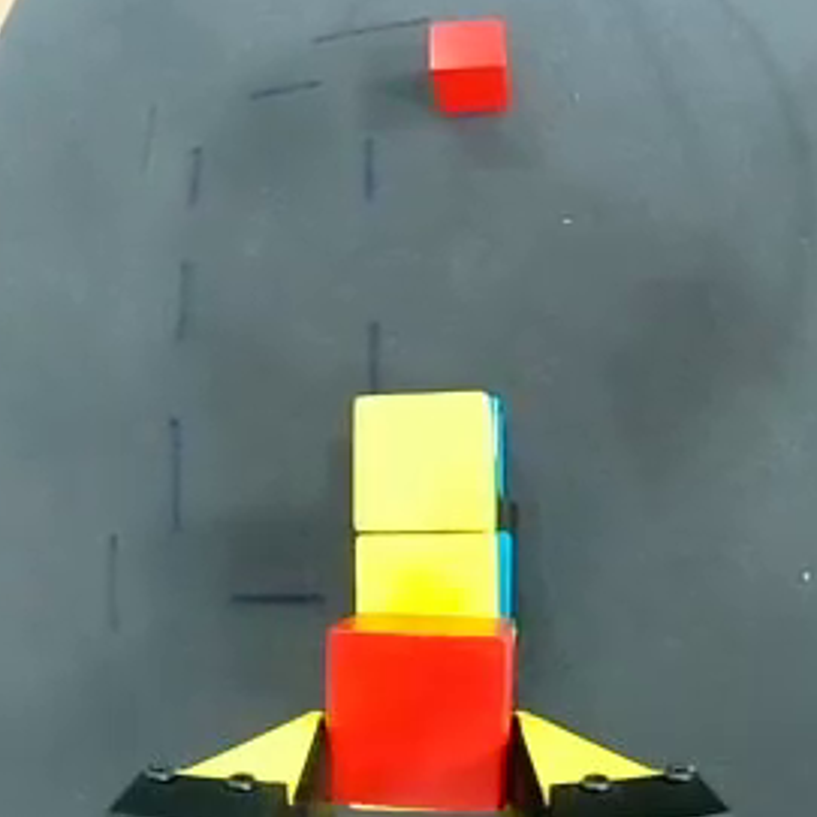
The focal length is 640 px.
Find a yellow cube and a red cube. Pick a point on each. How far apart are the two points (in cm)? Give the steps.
Yellow cube: pixel (423, 444), depth ≈ 13.9 cm
Red cube: pixel (417, 685), depth ≈ 10.9 cm
Difference in the image plane ≈ 4.4 cm
Depth difference = 13.9 - 10.9 = 3.0 cm
Distance = √(difference in the image plane² + depth difference²) = √(4.4² + 3.0²) = 5.3 cm
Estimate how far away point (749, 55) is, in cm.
22.7
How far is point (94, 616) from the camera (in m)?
0.243
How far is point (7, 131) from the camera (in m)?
0.294
